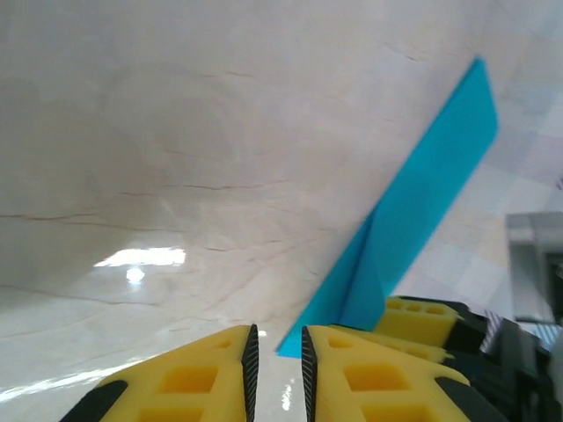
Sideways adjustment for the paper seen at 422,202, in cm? Approximately 9.4 cm to the right.
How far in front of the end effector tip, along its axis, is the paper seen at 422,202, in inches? Close to 5.3 in.
